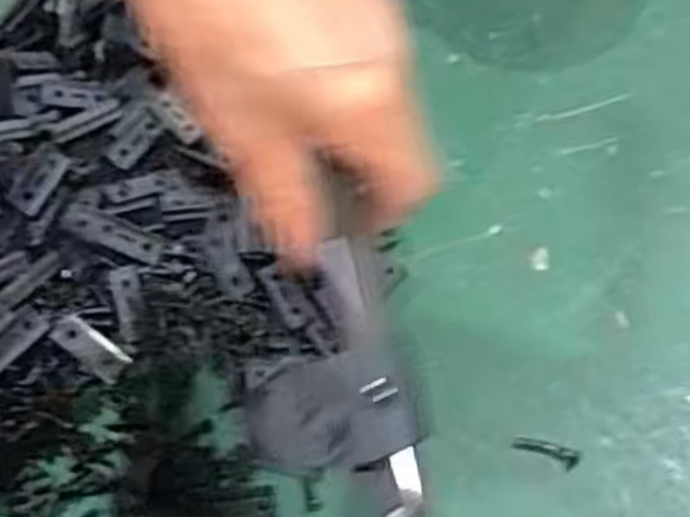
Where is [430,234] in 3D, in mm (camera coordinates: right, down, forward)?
(44, -11, 509)

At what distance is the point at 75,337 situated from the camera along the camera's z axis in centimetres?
43.7

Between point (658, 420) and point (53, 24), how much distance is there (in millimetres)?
369

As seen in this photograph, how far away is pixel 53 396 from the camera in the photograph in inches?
17.07

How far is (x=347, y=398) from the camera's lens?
0.342m

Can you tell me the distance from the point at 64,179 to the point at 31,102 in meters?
0.046

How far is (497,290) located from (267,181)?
0.196 meters

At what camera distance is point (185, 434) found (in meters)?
0.433

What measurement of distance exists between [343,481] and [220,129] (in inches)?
7.11

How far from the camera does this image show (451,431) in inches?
17.60

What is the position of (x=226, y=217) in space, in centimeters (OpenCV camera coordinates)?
(-5.7, -1.8, 47.0)

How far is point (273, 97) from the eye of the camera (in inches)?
12.48

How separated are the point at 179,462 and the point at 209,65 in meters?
0.189

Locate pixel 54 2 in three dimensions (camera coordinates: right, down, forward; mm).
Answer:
(-155, -135, 536)

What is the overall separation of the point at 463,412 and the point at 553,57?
0.769 ft

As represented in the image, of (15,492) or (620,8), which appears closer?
(15,492)

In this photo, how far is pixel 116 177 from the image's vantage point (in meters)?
0.488

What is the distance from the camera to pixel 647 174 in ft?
1.798

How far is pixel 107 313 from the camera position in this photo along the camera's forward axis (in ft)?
1.487
